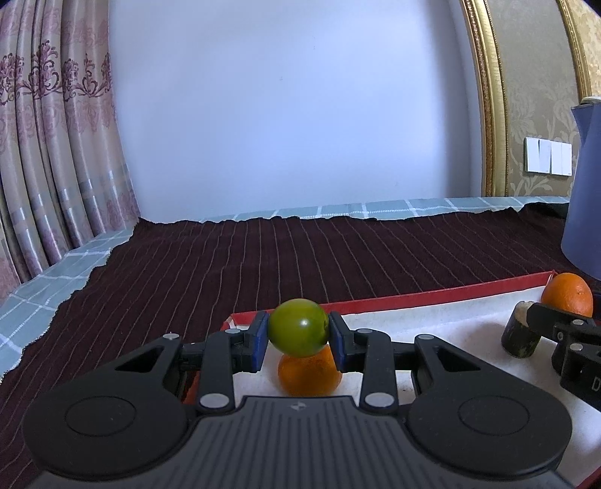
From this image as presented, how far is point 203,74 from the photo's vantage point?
0.74 meters

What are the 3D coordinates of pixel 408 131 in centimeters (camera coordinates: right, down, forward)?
(30.2, -32.7, 68.1)

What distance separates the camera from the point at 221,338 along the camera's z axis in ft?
0.31

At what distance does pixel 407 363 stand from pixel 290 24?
86.8 cm

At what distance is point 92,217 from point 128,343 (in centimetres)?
87.6

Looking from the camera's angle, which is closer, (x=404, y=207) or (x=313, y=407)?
(x=313, y=407)

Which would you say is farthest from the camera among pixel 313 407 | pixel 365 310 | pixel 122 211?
pixel 122 211

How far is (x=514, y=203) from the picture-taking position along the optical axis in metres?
0.46

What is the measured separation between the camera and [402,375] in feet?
0.57

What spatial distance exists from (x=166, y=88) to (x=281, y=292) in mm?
887

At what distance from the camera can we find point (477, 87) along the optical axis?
1.595 ft

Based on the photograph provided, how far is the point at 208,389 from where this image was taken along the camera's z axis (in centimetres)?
6.5

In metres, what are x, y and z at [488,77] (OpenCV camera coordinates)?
(0.450, -0.409, 0.455)

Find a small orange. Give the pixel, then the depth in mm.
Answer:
[309, 374], 166 mm

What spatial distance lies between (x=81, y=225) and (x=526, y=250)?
1.16 m

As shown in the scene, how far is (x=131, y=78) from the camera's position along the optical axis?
0.78 metres

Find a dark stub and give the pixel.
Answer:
(520, 336)

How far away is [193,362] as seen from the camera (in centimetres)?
8.8

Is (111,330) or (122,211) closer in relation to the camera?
(111,330)

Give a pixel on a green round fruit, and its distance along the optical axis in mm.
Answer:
(298, 327), 132 mm

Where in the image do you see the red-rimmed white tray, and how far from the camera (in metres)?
(431, 295), 0.210 metres
